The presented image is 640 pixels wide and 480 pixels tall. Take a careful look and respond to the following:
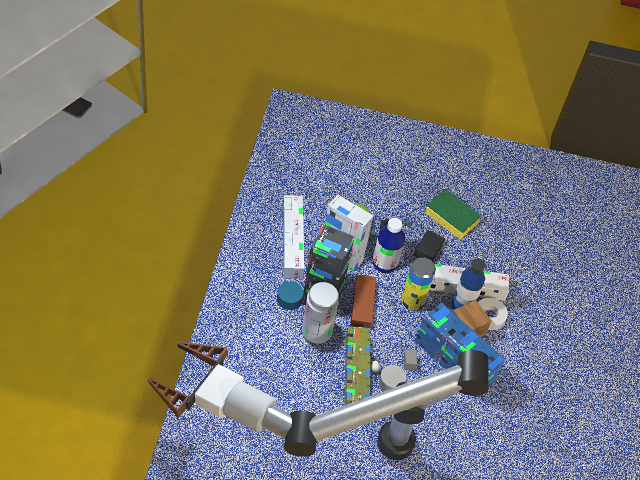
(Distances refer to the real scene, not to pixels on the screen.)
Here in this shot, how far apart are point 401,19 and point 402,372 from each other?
77.55 inches

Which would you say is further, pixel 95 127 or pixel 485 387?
pixel 95 127

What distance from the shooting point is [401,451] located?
2117mm

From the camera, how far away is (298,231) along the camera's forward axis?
239.9 cm

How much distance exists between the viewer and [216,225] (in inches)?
128.27

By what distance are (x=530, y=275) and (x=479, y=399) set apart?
35.2 cm

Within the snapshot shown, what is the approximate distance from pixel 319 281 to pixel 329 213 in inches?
6.19

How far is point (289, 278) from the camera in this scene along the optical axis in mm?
2372

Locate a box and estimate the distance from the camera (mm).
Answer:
(357, 364), 2218 mm

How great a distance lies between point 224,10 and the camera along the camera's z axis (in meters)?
3.814

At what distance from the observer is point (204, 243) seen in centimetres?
321.5

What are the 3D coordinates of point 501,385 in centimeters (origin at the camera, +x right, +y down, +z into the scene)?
(38.0, 30.5, 226.7)

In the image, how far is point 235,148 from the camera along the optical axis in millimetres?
3444

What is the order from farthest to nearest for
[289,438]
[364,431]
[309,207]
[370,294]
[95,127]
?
[95,127]
[309,207]
[370,294]
[364,431]
[289,438]

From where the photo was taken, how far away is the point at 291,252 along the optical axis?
7.754ft

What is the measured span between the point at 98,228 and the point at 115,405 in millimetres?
590

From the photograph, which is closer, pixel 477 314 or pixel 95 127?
pixel 477 314

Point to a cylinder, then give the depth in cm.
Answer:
[391,377], 221.3 cm

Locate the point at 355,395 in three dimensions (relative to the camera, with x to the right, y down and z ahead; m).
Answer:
(0.071, 0.312, 2.176)
